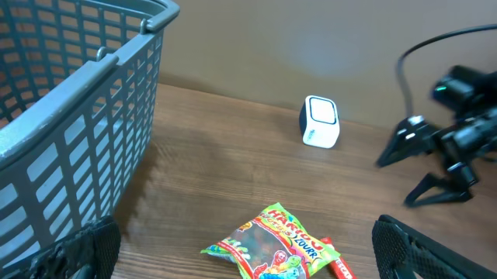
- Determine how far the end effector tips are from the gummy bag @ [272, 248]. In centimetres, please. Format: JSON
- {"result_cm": 29.5}
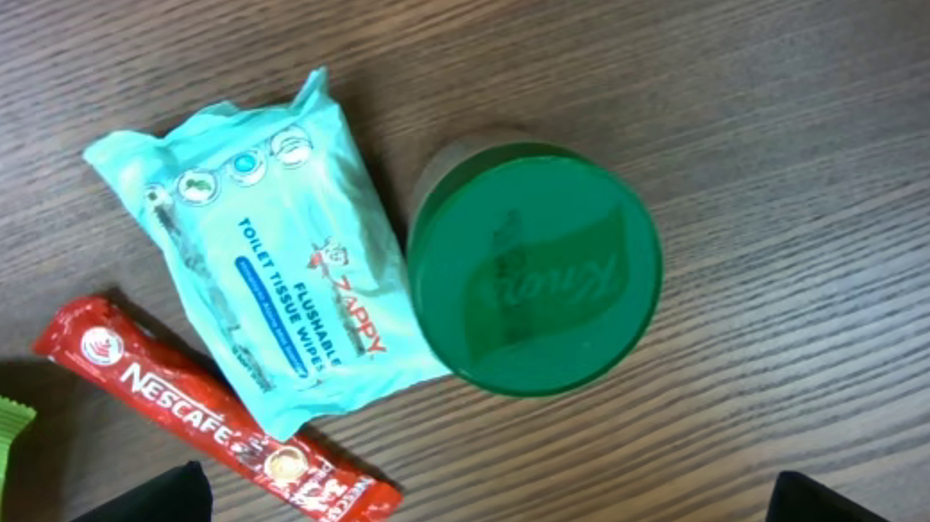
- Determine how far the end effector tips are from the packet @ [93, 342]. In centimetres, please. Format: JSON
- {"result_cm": 18.9}
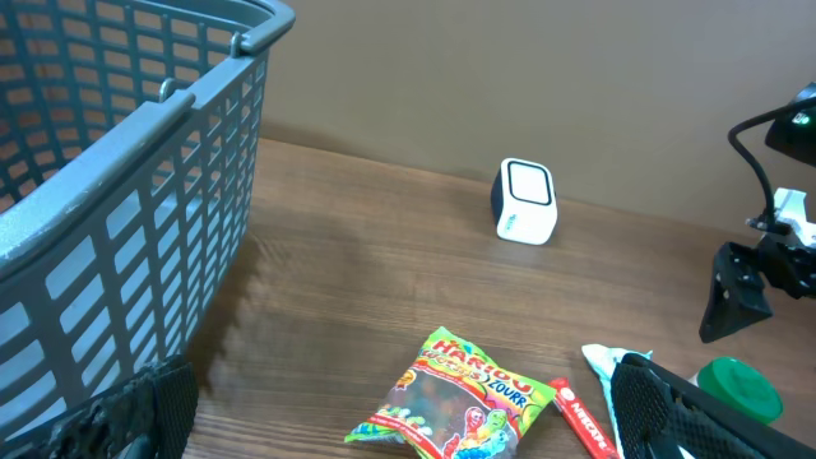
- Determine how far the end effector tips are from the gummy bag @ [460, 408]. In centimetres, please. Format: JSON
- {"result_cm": 30.0}
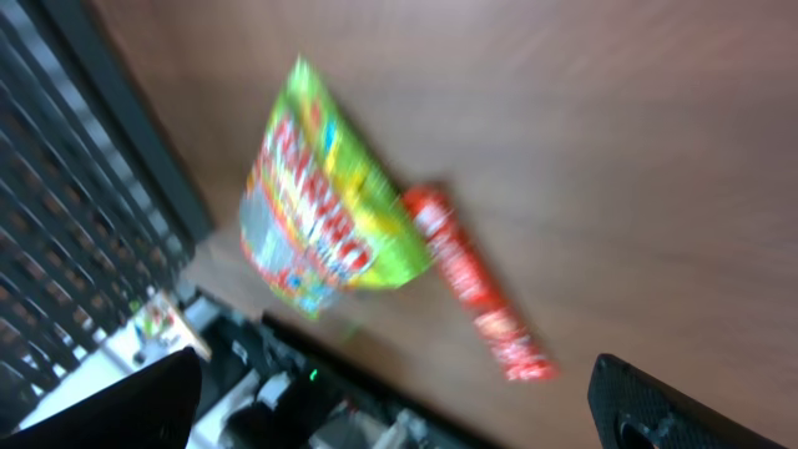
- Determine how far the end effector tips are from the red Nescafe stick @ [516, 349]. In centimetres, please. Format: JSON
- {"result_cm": 19.5}
